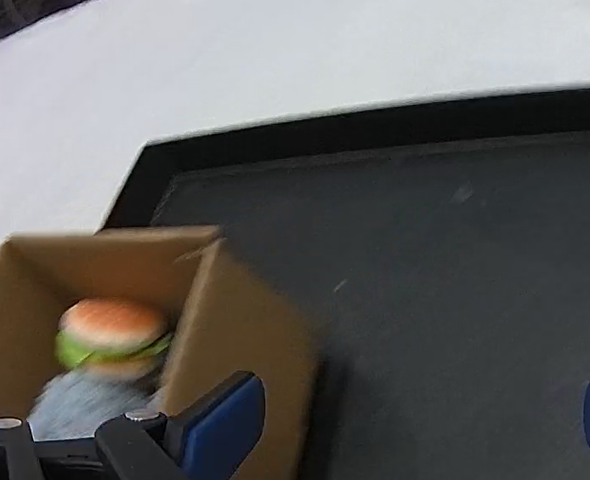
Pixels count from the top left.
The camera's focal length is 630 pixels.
is the surface at x=323, y=83 nearer to camera compared to the surface at x=295, y=290
(Y/N) Answer: N
Is the surface at x=581, y=308 nearer the camera than the surface at x=418, y=284 is? (Y/N) Answer: Y
Give the depth of the surface at x=329, y=400 relative to the camera. I need it in millimetres. No need to be exact. Answer: approx. 286 mm
Does the gap between the lens and the surface at x=560, y=288 exceed 600 mm? (Y/N) Answer: N
Camera-to-surface at x=564, y=96 range, in millimetres? No need to be exact. Answer: approx. 279 mm
